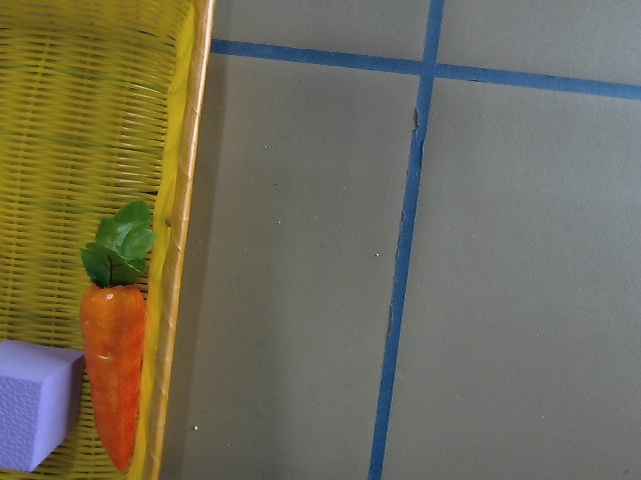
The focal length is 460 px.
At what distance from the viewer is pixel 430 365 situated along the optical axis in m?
0.352

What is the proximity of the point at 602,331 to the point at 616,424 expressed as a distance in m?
0.074

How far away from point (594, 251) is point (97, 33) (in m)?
0.396

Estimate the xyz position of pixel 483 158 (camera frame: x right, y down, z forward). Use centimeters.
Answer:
(11.9, -5.9, 34.2)

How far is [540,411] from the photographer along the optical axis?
0.353 meters

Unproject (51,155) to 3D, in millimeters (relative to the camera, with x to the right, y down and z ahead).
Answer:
(-197, -61, 337)

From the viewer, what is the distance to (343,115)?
341 mm

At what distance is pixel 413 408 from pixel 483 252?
130 millimetres

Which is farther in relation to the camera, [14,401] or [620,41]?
[620,41]

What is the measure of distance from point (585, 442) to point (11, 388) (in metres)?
0.407

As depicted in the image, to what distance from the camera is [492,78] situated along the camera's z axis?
33.8 centimetres

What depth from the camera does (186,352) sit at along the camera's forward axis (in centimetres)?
35.3

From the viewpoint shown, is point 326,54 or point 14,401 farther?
point 326,54

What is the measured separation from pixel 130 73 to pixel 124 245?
124 mm

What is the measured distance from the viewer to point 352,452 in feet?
1.171

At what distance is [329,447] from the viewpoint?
35.7 centimetres

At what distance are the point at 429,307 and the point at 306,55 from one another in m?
0.208

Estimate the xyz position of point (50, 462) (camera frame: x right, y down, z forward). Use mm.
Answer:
(-204, 169, 347)

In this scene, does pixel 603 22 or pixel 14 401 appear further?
pixel 603 22

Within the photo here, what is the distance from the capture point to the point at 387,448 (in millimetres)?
357

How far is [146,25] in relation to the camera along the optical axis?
0.323 meters
